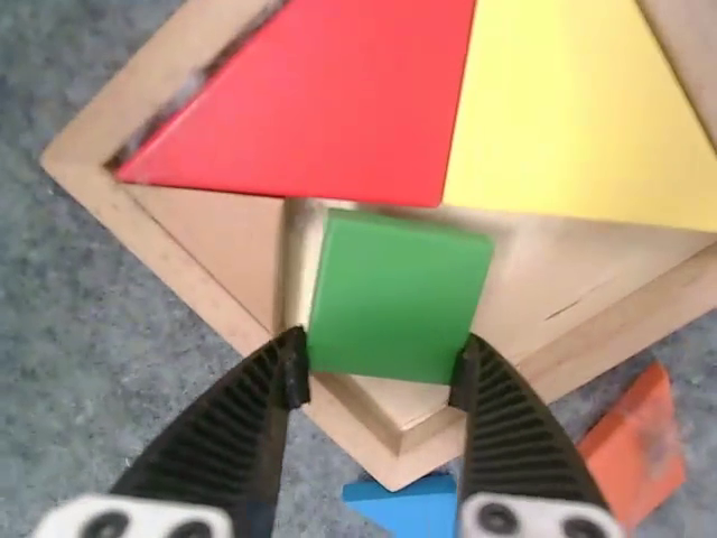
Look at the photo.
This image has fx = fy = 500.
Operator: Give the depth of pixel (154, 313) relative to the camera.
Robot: 13.1 centimeters
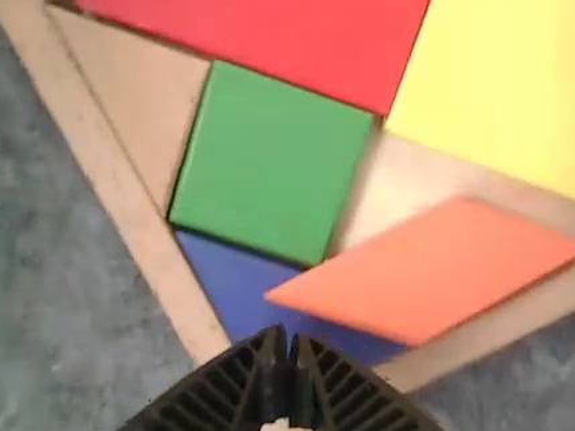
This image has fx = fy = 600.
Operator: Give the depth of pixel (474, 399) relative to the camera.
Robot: 15.1 centimeters
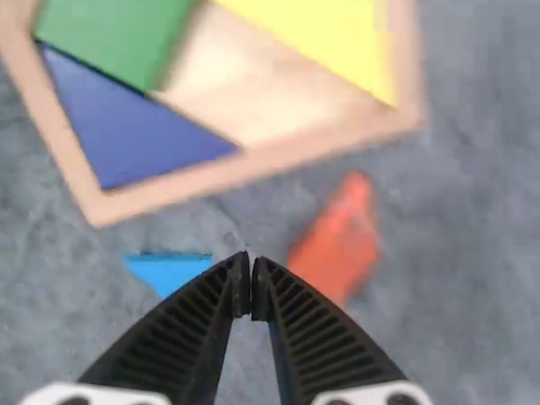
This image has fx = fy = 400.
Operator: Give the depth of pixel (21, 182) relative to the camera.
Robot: 14.6 centimeters
